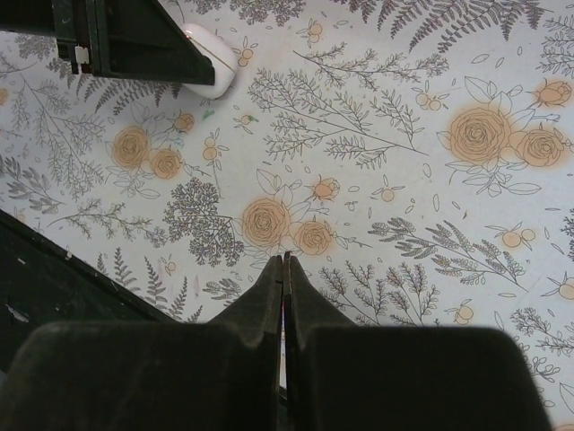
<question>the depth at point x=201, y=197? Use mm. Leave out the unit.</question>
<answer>300</answer>
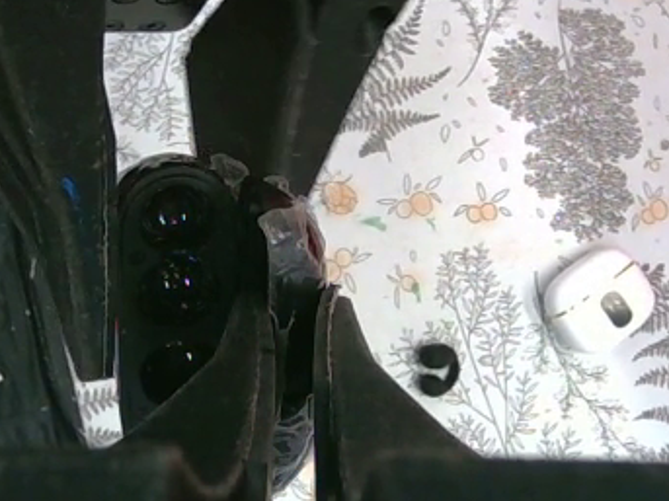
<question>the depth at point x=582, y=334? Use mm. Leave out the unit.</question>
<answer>392</answer>
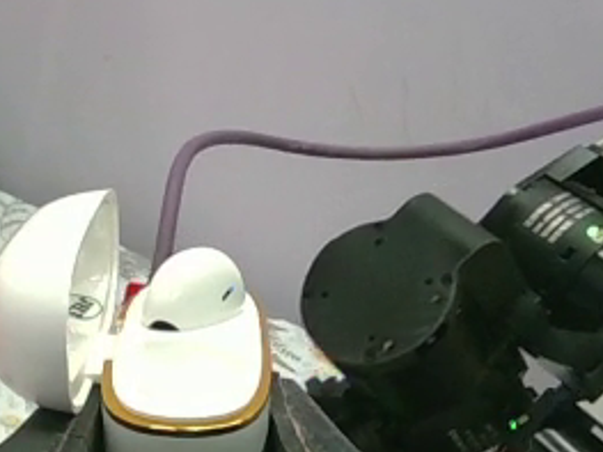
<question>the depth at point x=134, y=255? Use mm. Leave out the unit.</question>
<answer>853</answer>
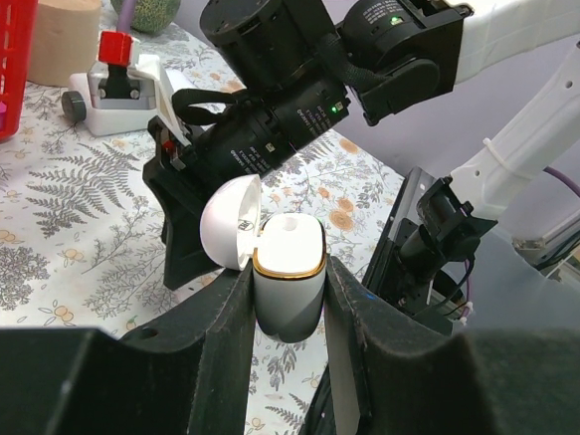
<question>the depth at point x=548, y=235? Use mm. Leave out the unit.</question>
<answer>739</answer>
